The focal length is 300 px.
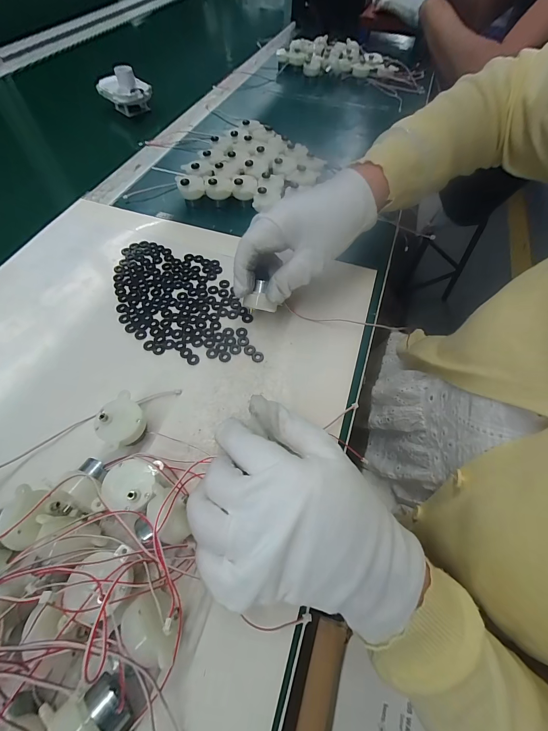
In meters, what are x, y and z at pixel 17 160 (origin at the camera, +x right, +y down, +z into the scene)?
(-0.568, -0.455, 0.672)

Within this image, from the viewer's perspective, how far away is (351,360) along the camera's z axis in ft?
0.897

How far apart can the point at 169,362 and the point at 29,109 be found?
78.4 cm

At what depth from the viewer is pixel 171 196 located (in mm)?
394

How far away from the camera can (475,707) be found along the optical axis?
0.161 metres

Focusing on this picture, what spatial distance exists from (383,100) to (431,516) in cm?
67.9

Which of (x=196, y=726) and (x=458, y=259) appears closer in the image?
(x=196, y=726)

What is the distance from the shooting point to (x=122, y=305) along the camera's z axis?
0.299 metres

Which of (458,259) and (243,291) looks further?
(458,259)

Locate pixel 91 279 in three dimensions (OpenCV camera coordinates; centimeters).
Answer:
(-18.8, -8.8, 31.2)

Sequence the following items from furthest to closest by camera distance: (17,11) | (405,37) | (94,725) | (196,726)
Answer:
1. (17,11)
2. (405,37)
3. (196,726)
4. (94,725)

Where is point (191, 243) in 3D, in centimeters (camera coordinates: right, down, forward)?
(-9.4, -14.0, 34.6)

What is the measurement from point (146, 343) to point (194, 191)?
0.680 feet

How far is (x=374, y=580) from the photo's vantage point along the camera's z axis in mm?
162

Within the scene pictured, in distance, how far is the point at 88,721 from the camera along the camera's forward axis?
141 mm

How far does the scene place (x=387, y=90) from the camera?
56.7 centimetres

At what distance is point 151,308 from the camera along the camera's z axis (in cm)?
29.9

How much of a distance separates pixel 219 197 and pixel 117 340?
216 millimetres

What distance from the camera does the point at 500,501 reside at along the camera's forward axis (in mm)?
187

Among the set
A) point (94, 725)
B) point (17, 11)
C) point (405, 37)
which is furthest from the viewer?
point (17, 11)

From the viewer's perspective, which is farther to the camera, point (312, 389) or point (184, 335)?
point (184, 335)

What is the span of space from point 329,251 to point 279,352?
0.322 feet

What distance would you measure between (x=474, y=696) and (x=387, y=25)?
1075 millimetres
